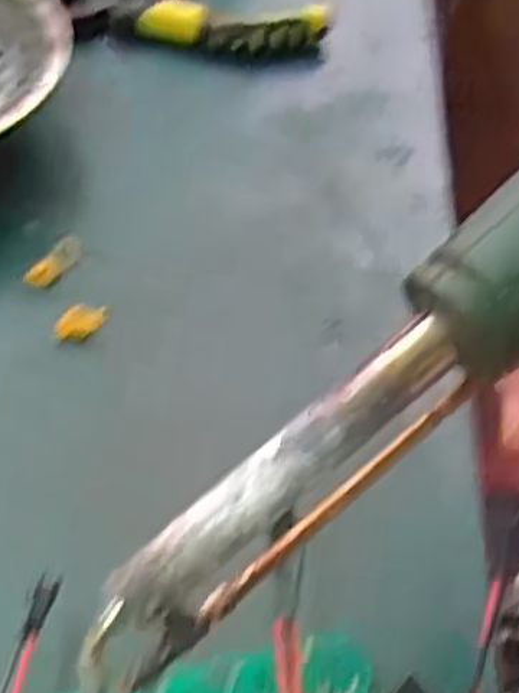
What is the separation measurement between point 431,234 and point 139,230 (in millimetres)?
115

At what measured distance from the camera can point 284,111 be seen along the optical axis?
42.6 centimetres

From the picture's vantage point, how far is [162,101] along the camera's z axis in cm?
42.6

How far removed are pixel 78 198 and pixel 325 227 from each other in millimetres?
99

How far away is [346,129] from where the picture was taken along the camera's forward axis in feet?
1.366

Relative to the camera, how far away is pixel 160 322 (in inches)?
14.58

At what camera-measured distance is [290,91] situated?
1.422 ft

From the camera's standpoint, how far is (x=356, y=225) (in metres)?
0.395

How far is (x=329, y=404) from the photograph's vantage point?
0.621ft

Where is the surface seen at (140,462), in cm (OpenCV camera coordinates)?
(-4.6, 4.5, 36.3)

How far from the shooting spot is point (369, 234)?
392mm

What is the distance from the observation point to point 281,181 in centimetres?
40.8

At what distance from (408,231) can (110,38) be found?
0.166 meters

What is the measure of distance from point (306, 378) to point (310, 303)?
0.098ft

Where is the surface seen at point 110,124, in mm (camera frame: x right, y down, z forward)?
(-63, -92, 414)

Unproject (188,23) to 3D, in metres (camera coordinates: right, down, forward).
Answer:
(-0.032, -0.139, 0.437)

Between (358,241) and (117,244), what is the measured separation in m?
0.096
